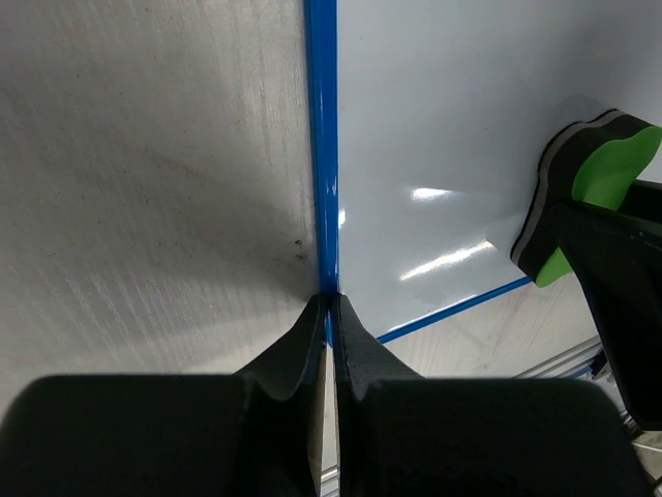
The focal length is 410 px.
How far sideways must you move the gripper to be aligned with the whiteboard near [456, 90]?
Looks like 4.0 centimetres right.
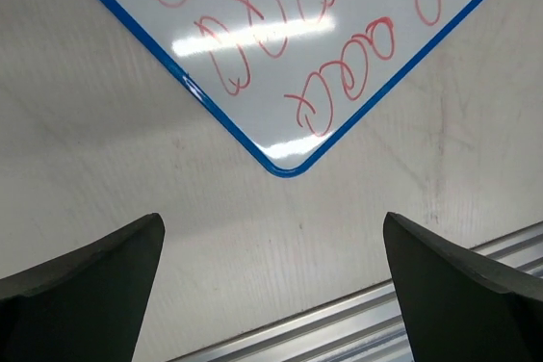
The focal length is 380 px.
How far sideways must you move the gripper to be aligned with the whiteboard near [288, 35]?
Looks like 1.4 centimetres right.
